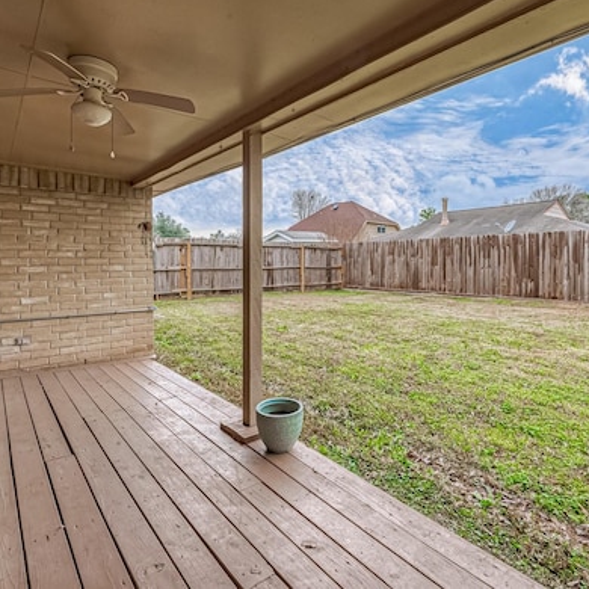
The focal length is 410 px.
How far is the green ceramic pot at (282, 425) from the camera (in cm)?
248.6
